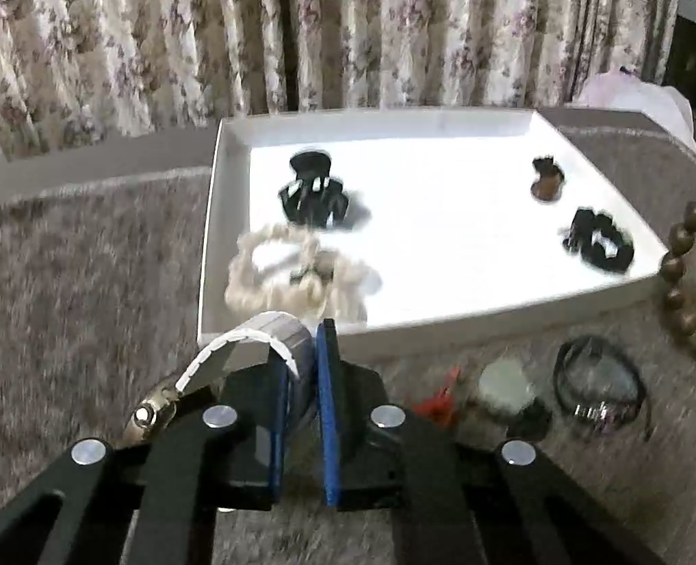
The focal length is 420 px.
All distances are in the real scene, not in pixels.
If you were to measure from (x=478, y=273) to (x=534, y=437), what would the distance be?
12.3 cm

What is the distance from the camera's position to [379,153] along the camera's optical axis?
1.262ft

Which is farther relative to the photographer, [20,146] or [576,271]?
[20,146]

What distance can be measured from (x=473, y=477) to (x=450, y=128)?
0.390 meters

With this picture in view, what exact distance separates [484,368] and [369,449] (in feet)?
0.565

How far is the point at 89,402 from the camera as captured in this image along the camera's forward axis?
20.1 centimetres

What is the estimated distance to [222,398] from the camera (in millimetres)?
91

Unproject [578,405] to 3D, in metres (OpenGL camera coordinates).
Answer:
(0.129, -0.072, -0.205)

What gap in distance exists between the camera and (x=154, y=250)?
0.942 ft

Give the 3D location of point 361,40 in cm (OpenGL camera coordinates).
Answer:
(6.6, 84.7, -132.4)

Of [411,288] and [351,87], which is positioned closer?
[411,288]

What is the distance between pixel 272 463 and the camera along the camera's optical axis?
74 mm

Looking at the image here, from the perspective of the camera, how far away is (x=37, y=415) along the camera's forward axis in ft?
0.617

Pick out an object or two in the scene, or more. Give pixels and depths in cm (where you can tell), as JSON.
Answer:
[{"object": "white-strapped gold-cased wristwatch", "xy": [227, 364]}, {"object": "white shallow tray", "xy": [439, 234], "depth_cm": 31.2}, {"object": "grey shaggy rug", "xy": [29, 316], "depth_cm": 23.4}]

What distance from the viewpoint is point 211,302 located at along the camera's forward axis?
223mm

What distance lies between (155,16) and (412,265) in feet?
4.410

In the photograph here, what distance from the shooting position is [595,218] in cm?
30.6
